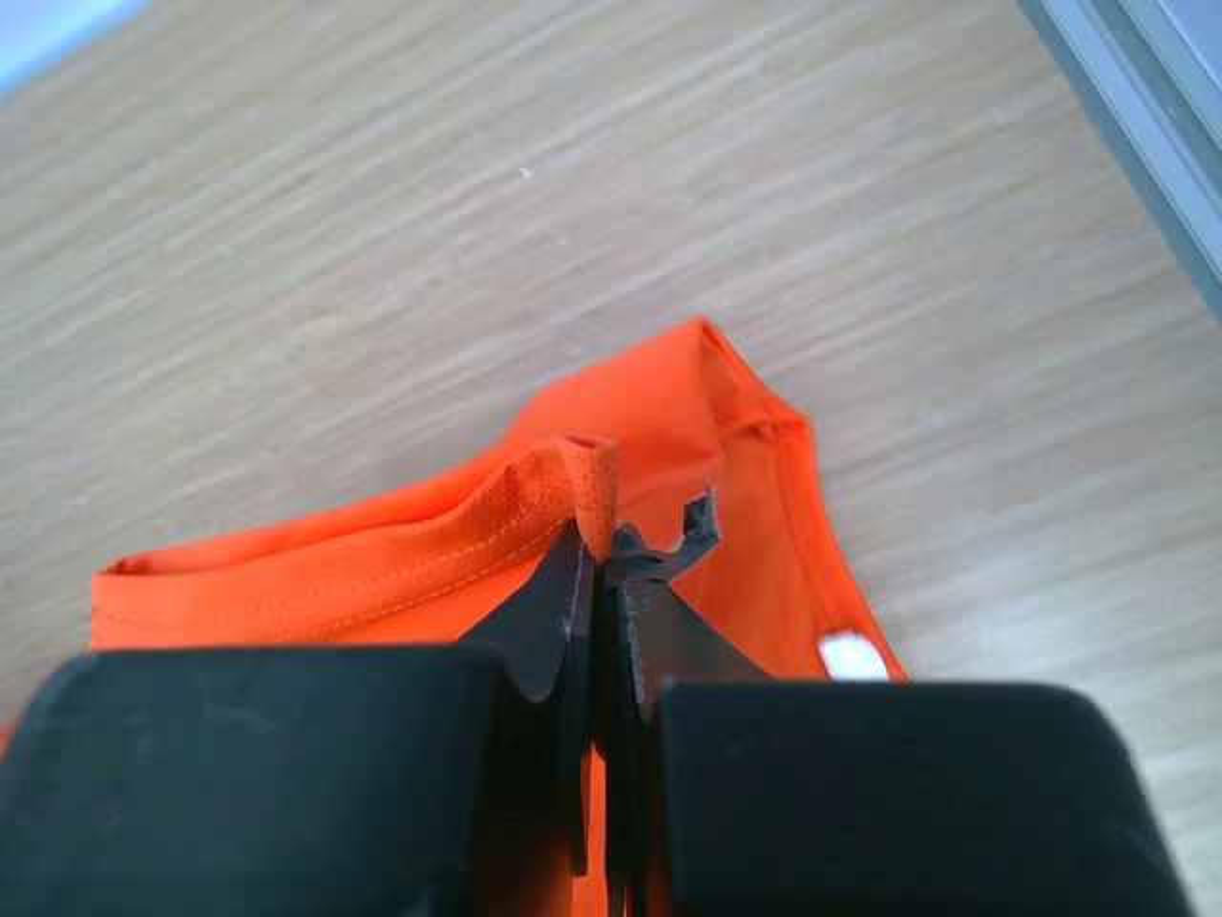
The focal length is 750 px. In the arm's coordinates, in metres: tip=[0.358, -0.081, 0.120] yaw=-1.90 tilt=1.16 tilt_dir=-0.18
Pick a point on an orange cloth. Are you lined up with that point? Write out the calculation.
Orange cloth: pixel (669, 421)
Going straight down, the gripper lands at: (693, 587)
Gap right in the picture ≈ -0.007 m
Gap up in the picture ≈ 0.055 m
Picture right, in the arm's axes = (cos(yaw), sin(yaw)) = (cos(-1.90), sin(-1.90)) = (-0.323, -0.946)
Picture up, in the arm's axes = (-sin(yaw), cos(yaw)) = (0.946, -0.323)
Move = gap right × picture right + gap up × picture up = -0.007 × (-0.323, -0.946) + 0.055 × (0.946, -0.323) = (0.054, -0.011) m
Target = tip + move = (0.358, -0.081) + (0.054, -0.011) = (0.412, -0.092) m
Distance to move = √(0.054² + (-0.011)²) = 0.055 m
Lined up (within 0.02 m)? 0.055 ≥ 0.02, so no
